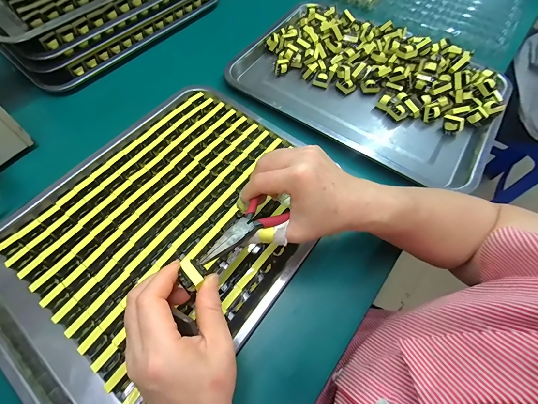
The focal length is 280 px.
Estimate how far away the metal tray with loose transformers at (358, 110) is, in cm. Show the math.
Edges: (258, 38), (487, 158)
True size ≈ 41.3 cm
Size in the image = √((487 - 258)² + (158 - 38)²) = 259 px
Depth = focal length · true size / size in the image = 280 · 41.3 / 259 = 44.6 cm
